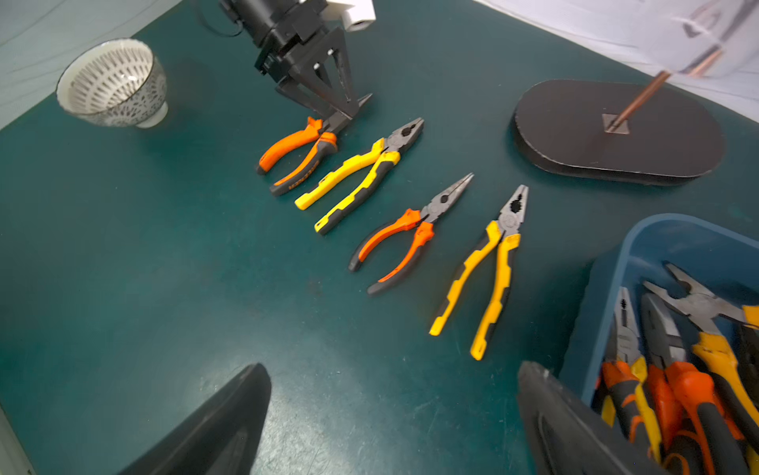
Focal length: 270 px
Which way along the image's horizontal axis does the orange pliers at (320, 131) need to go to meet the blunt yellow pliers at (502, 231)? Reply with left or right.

right

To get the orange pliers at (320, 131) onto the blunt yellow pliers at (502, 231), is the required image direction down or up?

down

